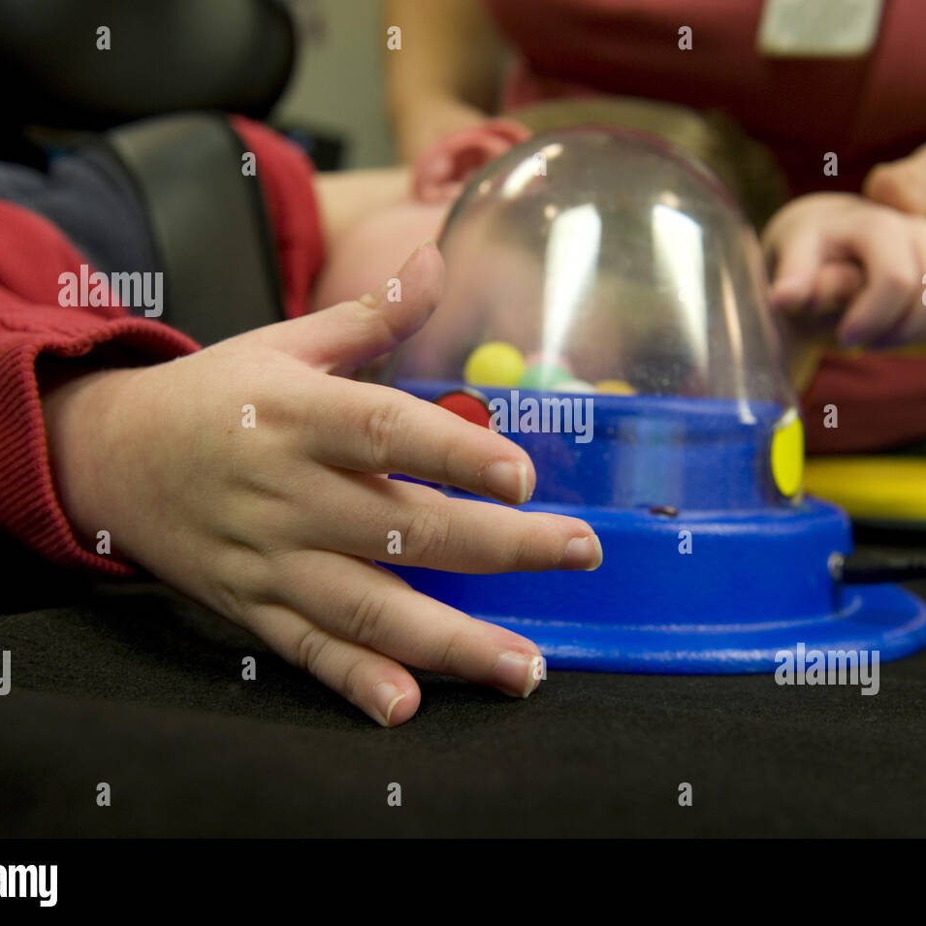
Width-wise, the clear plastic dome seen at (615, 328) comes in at 15.9cm.
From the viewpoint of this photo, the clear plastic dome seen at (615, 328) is 51.3cm away.
